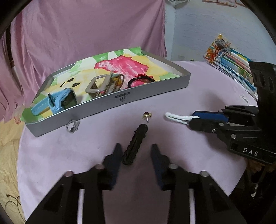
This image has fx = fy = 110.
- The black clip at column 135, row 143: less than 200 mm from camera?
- yes
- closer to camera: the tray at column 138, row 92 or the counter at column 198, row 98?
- the tray
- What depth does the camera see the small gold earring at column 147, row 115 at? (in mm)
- 155 mm
